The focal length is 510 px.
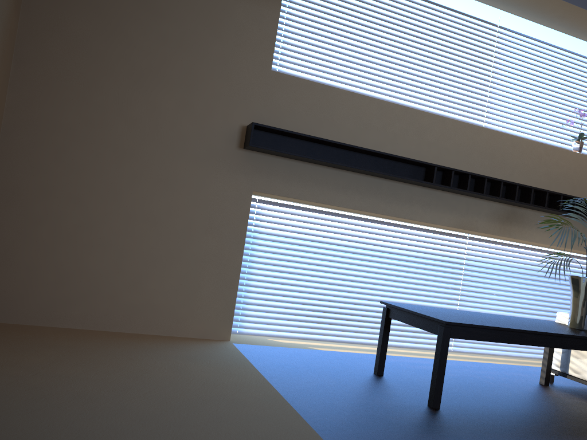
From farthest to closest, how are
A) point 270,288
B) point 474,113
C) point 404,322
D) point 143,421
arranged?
point 474,113
point 270,288
point 404,322
point 143,421

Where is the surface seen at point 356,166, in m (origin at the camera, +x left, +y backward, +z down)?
(-0.63, -5.02, -0.66)

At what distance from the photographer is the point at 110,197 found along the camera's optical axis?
14.1ft

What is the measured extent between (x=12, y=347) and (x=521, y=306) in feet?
18.0

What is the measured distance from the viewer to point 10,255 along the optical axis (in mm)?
4050

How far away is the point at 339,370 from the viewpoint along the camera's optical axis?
414 cm

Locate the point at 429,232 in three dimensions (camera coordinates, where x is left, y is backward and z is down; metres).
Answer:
(-1.54, -5.76, -0.01)

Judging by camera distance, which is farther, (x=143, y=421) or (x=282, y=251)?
(x=282, y=251)

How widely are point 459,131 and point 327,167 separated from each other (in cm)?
160

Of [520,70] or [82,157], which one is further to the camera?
[520,70]

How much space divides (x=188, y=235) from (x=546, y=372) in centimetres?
356

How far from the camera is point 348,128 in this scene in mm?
5006

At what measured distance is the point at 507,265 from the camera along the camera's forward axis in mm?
6145

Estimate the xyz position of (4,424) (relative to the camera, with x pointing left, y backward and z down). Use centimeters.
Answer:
(126, -222, 83)

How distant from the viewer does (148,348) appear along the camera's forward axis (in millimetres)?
3945

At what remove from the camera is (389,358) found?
4.95 metres

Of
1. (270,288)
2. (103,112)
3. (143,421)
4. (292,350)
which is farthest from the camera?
(270,288)

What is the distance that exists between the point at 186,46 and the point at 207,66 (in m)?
0.24

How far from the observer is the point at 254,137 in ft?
15.3

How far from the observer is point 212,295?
461 cm

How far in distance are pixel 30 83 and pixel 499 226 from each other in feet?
15.8

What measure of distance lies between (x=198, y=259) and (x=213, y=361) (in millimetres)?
1049
